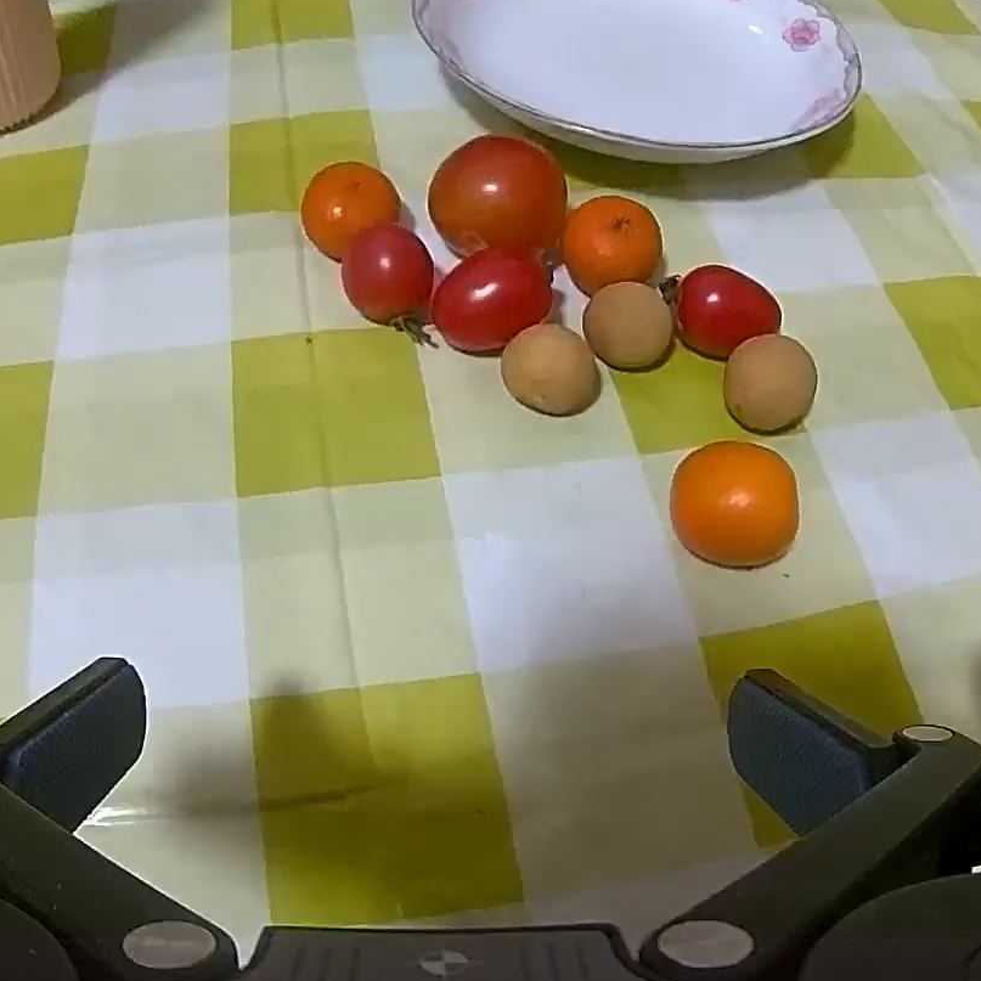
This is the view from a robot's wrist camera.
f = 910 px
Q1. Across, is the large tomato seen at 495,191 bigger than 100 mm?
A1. No.

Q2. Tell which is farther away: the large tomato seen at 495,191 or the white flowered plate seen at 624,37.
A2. The white flowered plate.

